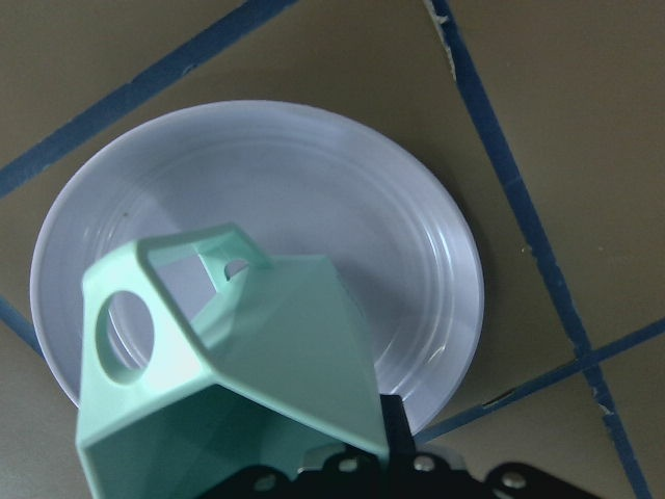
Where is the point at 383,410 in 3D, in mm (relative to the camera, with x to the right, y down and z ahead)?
(15, 47, 144)

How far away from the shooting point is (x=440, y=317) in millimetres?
237

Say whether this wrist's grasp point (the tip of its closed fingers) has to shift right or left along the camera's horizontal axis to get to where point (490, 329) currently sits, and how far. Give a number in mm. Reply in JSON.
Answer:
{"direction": "right", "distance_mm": 71}

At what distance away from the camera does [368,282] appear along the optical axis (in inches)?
9.35

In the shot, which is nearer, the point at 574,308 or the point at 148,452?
the point at 148,452

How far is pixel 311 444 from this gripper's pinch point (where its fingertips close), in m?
0.026

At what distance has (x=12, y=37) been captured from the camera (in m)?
0.187

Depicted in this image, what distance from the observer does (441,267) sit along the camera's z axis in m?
0.225

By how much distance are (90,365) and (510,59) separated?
19.1cm

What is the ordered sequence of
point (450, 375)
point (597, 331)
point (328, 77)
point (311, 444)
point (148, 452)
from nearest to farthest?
point (148, 452), point (311, 444), point (328, 77), point (450, 375), point (597, 331)

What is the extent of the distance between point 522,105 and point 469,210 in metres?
0.051

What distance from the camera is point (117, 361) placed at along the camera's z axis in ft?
0.415

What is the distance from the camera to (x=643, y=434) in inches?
11.86

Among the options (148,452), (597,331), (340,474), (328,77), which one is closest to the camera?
(340,474)

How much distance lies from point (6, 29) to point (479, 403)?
29.1cm

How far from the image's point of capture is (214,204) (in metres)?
0.217

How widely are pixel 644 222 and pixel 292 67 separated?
0.609 feet

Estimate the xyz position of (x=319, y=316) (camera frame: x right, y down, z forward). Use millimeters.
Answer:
(-5, 21, 159)

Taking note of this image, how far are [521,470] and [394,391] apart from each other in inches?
6.11

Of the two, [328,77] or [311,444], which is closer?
[311,444]

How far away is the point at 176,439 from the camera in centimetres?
15.9

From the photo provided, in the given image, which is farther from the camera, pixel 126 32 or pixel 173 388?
pixel 126 32

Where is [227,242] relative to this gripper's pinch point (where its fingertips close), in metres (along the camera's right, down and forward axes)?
(-0.055, -0.061, 0.027)

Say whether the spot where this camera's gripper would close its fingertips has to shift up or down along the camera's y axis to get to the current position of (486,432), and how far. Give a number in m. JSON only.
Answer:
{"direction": "down", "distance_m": 0.053}

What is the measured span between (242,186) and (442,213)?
8.8 centimetres

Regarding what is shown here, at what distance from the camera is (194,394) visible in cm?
17.3

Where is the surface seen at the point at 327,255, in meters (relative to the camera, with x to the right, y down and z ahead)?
(-0.004, 0.002, 0.231)
